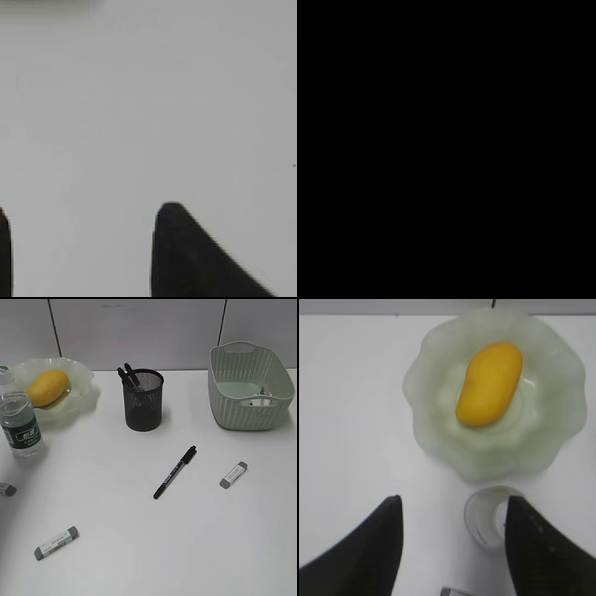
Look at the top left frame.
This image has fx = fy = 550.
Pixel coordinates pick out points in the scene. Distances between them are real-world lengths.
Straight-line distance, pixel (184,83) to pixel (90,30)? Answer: 3.9 inches
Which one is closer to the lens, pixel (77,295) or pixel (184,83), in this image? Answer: pixel (77,295)
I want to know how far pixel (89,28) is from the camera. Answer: 19.0 inches
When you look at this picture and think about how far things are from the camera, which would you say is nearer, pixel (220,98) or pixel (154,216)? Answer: pixel (154,216)
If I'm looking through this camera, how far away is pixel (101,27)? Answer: 19.1 inches
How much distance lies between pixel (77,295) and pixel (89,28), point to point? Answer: 9.5 inches
